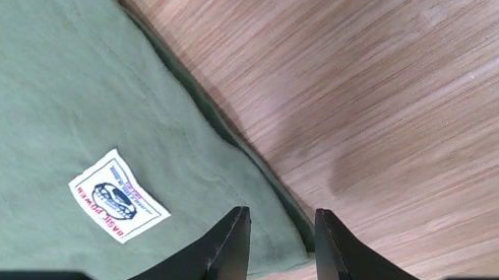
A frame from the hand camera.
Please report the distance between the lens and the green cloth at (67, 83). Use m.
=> 0.167 meters
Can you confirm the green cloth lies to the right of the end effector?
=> no
